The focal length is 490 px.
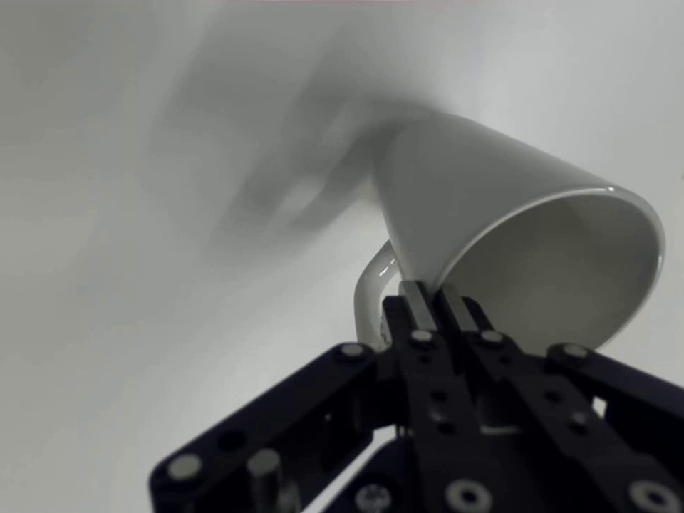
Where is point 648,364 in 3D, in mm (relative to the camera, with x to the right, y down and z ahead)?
(258, 91, 416)

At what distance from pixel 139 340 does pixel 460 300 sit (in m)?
0.186

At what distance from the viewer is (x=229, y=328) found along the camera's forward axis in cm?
27.6

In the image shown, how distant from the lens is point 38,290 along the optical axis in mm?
232

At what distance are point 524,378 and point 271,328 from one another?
0.199 meters

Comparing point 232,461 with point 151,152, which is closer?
point 232,461

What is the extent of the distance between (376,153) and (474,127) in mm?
52

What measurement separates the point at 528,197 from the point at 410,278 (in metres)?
0.049

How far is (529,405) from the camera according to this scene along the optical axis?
9.4 centimetres

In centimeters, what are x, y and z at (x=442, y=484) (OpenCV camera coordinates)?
(1.5, 3.4, 7.3)

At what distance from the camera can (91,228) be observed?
0.227 metres

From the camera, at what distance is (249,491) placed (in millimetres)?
84

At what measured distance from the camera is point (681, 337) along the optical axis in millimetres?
413

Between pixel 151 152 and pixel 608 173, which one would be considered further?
pixel 608 173

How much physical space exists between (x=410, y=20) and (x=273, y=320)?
173 millimetres

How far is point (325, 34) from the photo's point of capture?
0.718 ft

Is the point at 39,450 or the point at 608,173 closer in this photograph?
the point at 39,450

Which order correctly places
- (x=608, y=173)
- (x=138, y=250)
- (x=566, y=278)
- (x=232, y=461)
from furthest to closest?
(x=608, y=173), (x=138, y=250), (x=566, y=278), (x=232, y=461)

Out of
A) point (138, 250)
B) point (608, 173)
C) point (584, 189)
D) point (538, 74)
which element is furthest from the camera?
point (608, 173)

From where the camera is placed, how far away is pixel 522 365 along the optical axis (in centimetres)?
11.4

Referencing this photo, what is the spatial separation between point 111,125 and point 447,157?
0.144 m

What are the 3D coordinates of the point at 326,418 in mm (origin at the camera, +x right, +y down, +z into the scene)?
(-3, 34, 103)

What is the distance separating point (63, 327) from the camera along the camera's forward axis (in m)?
0.245
